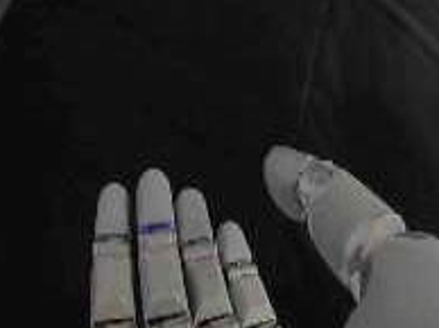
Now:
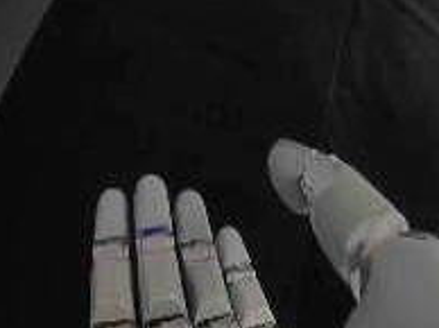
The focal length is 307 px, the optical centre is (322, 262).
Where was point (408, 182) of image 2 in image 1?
[387, 186]
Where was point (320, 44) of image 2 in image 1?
[296, 45]
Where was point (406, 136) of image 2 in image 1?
[384, 139]
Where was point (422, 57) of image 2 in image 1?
[401, 58]
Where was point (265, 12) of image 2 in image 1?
[240, 13]
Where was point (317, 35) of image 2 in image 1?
[294, 36]
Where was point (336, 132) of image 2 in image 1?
[312, 134]
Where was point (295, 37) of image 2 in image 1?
[270, 39]
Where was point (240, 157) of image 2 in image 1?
[213, 164]
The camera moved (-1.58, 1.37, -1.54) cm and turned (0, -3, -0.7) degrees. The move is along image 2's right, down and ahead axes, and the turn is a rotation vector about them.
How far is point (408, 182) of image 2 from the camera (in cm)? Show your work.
In image 1: (387, 186)
Lens distortion: too large to triangulate
Estimated depth ≈ 74.0 cm
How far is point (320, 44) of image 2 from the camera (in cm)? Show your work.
In image 1: (296, 45)
Lens distortion: too large to triangulate
Estimated depth ≈ 67.3 cm
